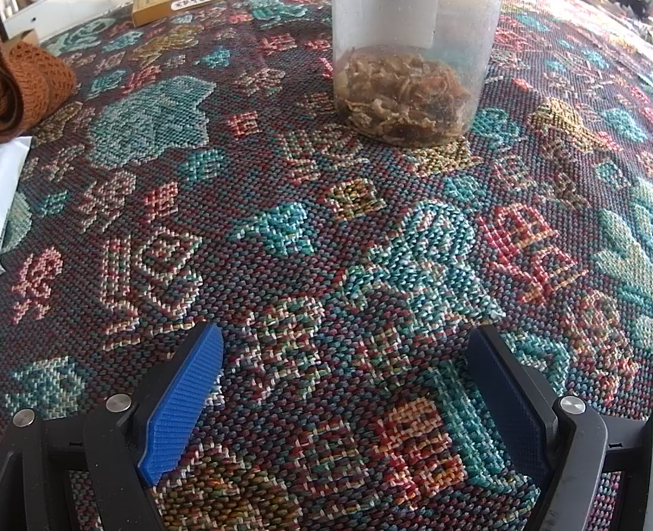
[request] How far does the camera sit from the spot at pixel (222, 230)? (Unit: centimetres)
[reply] The camera is 14.9 centimetres from the spot at pixel (222, 230).
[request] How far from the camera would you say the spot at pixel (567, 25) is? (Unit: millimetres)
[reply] 306 millimetres.
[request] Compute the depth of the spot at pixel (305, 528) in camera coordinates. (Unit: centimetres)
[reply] The spot at pixel (305, 528) sits about 8.8 centimetres away.
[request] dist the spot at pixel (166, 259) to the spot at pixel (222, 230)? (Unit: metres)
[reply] My estimate is 0.027 metres.
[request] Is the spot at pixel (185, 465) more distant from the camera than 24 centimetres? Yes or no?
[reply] no
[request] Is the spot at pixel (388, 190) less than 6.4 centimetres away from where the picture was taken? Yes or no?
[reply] no
